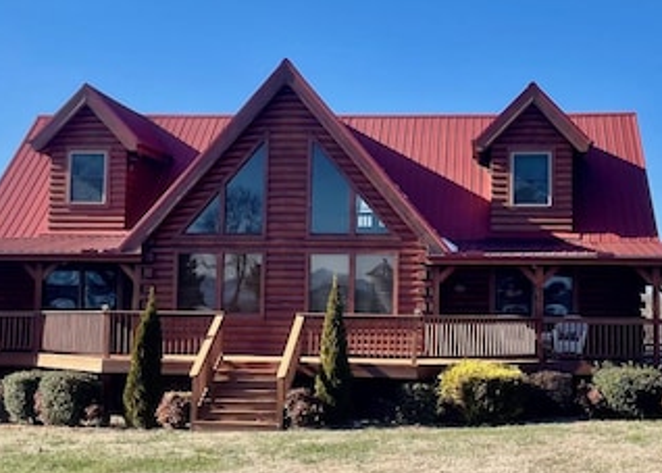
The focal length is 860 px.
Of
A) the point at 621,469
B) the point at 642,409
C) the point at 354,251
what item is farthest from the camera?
the point at 354,251

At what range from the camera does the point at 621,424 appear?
14.6 metres

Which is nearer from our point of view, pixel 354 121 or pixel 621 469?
pixel 621 469

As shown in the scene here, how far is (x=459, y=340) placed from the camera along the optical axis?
17.3 meters

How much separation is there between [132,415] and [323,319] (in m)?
4.12

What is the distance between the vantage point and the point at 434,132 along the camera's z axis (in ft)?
79.5

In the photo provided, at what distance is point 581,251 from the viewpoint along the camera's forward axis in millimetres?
18244

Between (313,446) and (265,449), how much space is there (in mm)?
696

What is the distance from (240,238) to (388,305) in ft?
11.8

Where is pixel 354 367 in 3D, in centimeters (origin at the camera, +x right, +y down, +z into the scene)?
(50, 261, 1727)

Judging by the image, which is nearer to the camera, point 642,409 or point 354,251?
point 642,409

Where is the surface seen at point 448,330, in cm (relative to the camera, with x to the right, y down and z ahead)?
(240, 190, 1736)

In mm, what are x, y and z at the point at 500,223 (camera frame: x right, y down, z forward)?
(4156, -301, 20683)

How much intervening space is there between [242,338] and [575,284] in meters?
7.74

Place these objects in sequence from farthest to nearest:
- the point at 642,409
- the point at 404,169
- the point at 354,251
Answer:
1. the point at 404,169
2. the point at 354,251
3. the point at 642,409

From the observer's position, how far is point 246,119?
19.0m

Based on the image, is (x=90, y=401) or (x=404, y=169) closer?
(x=90, y=401)

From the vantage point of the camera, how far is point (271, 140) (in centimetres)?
1925

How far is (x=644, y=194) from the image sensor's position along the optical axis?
69.5ft

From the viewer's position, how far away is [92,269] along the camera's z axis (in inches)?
827

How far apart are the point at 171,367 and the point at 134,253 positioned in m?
2.80

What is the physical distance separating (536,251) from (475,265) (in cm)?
150

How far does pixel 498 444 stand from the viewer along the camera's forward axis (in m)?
12.4
